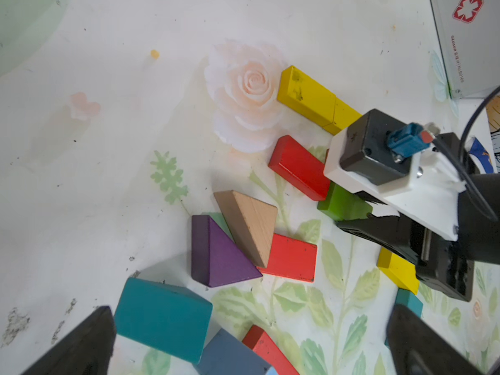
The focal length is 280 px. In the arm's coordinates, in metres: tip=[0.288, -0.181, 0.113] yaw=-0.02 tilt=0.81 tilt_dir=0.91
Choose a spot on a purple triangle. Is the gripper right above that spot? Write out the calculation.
Purple triangle: at (220, 263)
Going straight down, the gripper lands at: (167, 268)
Gap right in the picture ≈ 0.025 m
Gap up in the picture ≈ 0.004 m
Picture right, in the arm's axes = (cos(yaw), sin(yaw)) = (cos(-0.02), sin(-0.02)) = (1.000, -0.020)
Picture up, in the arm's axes = (-sin(yaw), cos(yaw)) = (0.020, 1.000)
Move = gap right × picture right + gap up × picture up = 0.025 × (1.000, -0.020) + 0.004 × (0.020, 1.000) = (0.025, 0.004) m
Goal = tip + move = (0.288, -0.181) + (0.025, 0.004) = (0.313, -0.177) m
Length of the move = √(0.025² + 0.004²) = 0.025 m
Lined up (within 0.02 m)? 0.025 ≥ 0.02, so no
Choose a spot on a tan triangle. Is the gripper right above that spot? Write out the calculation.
Tan triangle: at (251, 217)
Going straight down, the gripper lands at: (167, 268)
Gap right in the picture ≈ 0.049 m
Gap up in the picture ≈ 0.031 m
Picture right, in the arm's axes = (cos(yaw), sin(yaw)) = (cos(-0.02), sin(-0.02)) = (1.000, -0.020)
Picture up, in the arm's axes = (-sin(yaw), cos(yaw)) = (0.020, 1.000)
Move = gap right × picture right + gap up × picture up = 0.049 × (1.000, -0.020) + 0.031 × (0.020, 1.000) = (0.050, 0.030) m
Goal = tip + move = (0.288, -0.181) + (0.050, 0.030) = (0.338, -0.151) m
Length of the move = √(0.050² + 0.030²) = 0.058 m
Lined up (within 0.02 m)? 0.058 ≥ 0.02, so no
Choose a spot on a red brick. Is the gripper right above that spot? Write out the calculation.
Red brick: at (292, 161)
Going straight down, the gripper lands at: (167, 268)
Gap right in the picture ≈ 0.100 m
Gap up in the picture ≈ 0.075 m
Picture right, in the arm's axes = (cos(yaw), sin(yaw)) = (cos(-0.02), sin(-0.02)) = (1.000, -0.020)
Picture up, in the arm's axes = (-sin(yaw), cos(yaw)) = (0.020, 1.000)
Move = gap right × picture right + gap up × picture up = 0.100 × (1.000, -0.020) + 0.075 × (0.020, 1.000) = (0.102, 0.073) m
Goal = tip + move = (0.288, -0.181) + (0.102, 0.073) = (0.390, -0.108) m
Length of the move = √(0.102² + 0.073²) = 0.125 m
Lined up (within 0.02 m)? 0.125 ≥ 0.02, so no
